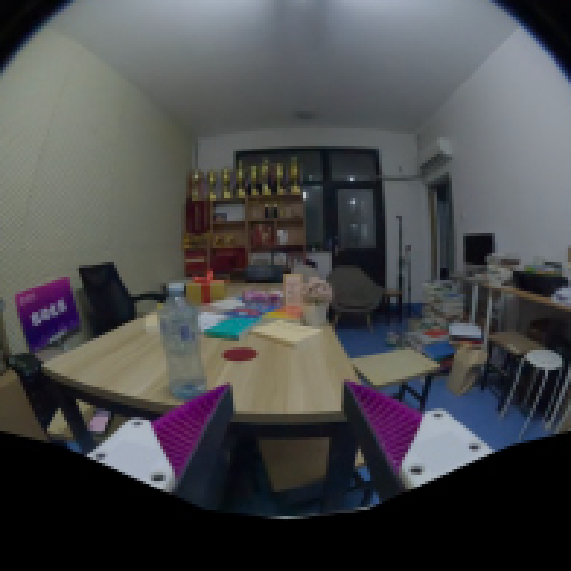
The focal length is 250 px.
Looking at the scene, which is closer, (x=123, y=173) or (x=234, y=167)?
(x=123, y=173)

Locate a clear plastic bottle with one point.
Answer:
(182, 339)

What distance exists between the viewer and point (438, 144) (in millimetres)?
2470

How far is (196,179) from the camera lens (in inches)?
144.46

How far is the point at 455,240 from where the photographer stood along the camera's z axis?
2.77 metres

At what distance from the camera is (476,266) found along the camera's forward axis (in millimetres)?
2228

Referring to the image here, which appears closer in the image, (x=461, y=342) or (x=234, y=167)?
(x=461, y=342)

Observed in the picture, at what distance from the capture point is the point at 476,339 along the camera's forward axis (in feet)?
5.28

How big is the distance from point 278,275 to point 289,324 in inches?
76.16

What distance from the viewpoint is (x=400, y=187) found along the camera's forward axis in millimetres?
3659

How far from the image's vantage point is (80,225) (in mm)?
1593

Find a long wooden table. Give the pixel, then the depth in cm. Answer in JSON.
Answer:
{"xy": [269, 377], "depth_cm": 53.3}

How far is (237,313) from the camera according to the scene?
1.03 meters

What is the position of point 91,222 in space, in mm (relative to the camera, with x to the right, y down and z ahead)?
(-1748, -568, 1738)

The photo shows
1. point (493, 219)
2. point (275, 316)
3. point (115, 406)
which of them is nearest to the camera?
point (115, 406)

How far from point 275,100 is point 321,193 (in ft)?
5.36

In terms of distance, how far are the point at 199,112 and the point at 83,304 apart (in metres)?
2.94

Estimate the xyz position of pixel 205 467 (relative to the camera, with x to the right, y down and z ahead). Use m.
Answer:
(-0.034, 0.078, 0.084)

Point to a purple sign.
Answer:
(50, 313)

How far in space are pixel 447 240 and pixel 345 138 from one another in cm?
231.7
